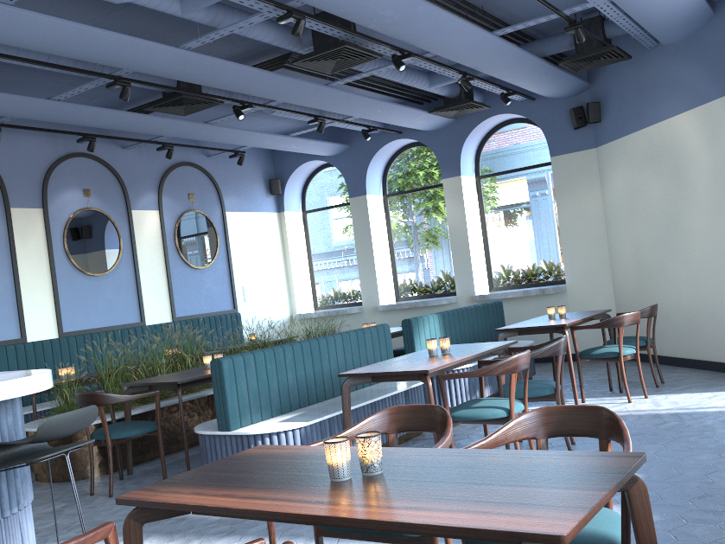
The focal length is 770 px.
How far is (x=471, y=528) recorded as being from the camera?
5.55 ft

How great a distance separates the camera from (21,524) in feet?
11.7

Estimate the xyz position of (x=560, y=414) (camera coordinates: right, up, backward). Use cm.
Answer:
(73, -52, -281)

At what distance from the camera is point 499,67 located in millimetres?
7973

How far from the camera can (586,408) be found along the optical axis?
277 cm

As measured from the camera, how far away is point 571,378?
6877 mm

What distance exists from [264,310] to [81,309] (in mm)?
3368

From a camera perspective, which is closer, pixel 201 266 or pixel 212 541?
pixel 212 541

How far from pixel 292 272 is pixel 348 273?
923mm

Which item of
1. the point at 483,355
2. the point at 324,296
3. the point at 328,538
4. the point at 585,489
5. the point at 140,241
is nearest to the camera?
the point at 585,489

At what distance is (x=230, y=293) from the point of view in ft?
37.5

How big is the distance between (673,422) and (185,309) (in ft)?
22.4

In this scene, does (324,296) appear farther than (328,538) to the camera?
Yes

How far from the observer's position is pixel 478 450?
2.43m

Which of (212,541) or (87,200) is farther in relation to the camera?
(87,200)

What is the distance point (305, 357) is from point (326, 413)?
63 centimetres

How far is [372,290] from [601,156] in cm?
389

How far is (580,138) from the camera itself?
986cm

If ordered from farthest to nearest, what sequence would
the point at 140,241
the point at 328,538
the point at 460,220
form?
the point at 460,220
the point at 140,241
the point at 328,538

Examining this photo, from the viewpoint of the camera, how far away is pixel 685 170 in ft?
26.5

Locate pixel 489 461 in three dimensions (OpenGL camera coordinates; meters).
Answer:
(0.38, -0.56, -2.27)

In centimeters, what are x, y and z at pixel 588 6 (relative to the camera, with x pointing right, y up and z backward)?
(197, 230, -676)

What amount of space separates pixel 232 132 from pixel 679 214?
5.33 metres
